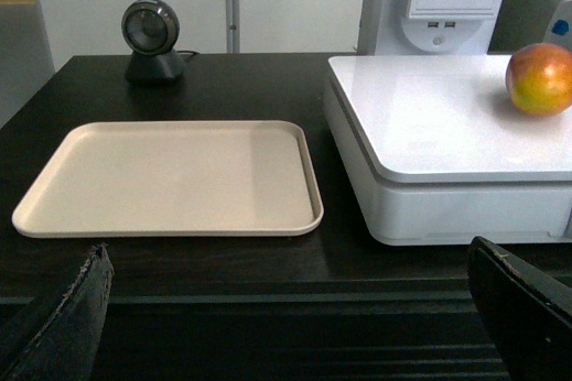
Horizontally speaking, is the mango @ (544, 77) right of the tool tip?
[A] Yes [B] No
[A] Yes

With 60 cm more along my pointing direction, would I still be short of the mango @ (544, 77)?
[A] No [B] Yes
[A] No

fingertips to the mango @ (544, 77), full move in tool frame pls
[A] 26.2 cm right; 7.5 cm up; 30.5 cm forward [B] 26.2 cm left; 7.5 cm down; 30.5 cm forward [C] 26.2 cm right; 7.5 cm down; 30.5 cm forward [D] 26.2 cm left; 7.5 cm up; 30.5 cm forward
[C] 26.2 cm right; 7.5 cm down; 30.5 cm forward

